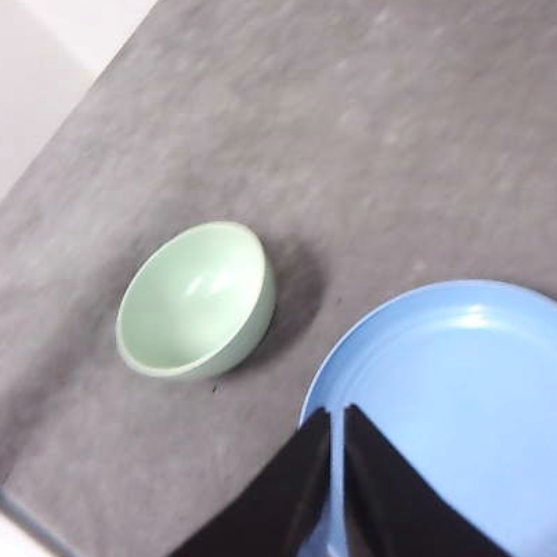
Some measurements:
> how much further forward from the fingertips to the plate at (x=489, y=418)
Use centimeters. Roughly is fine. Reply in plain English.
The approach-axis offset between the TCP and the plate is 22 cm.
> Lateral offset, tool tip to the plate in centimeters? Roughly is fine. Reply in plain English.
The lateral offset of the plate from the gripper fingertips is 9 cm to the right.
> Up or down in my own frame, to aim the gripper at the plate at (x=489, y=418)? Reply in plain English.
In the gripper frame, pointing straight at the plate at (x=489, y=418) requires the gripper to move down.
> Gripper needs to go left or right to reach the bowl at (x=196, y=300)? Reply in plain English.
To reach the bowl, the hand has to go left.
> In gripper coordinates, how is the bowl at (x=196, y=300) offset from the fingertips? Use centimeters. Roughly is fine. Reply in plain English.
The hand-frame displacement from the fingertips to the bowl at (x=196, y=300) is 12 cm to the left, 15 cm down and 40 cm forward.
